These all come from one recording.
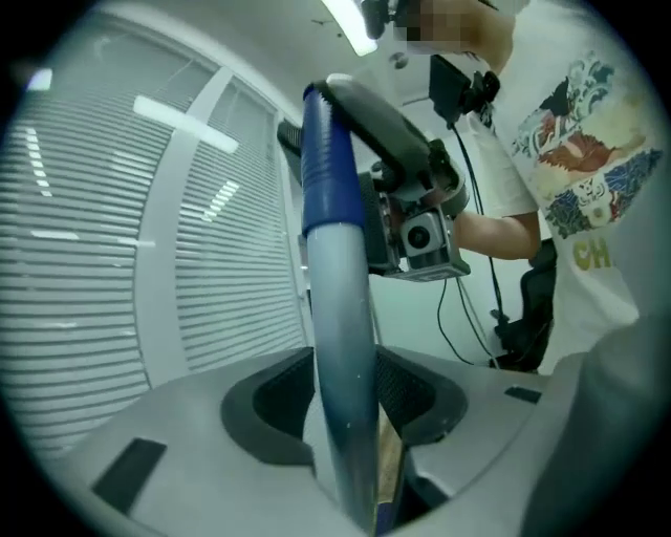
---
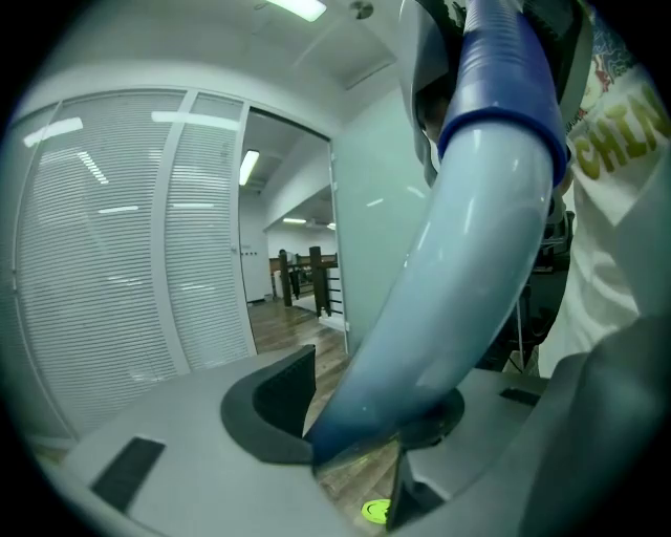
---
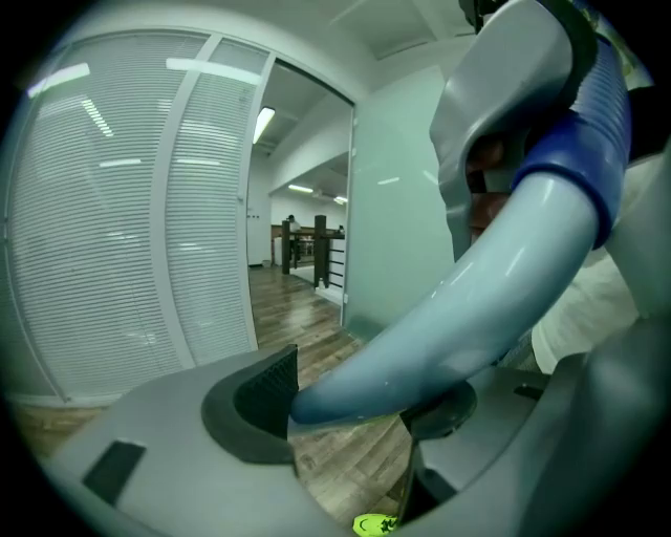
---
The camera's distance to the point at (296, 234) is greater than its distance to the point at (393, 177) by 2.808 metres.
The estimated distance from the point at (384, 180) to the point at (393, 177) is 0.090 metres.
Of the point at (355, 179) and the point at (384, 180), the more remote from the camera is the point at (355, 179).
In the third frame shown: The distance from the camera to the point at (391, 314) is 1.281 metres.
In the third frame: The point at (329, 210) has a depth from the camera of 4.965 metres.
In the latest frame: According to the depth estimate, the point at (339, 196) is 4.944 metres from the camera.
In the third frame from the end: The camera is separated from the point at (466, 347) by 1.080 metres.
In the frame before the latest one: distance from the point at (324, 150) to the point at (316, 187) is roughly 0.647 metres
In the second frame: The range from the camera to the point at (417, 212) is 1.001 metres.
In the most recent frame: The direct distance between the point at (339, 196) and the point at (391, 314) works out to 4.631 metres.
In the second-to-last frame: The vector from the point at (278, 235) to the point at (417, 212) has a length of 4.693 metres.
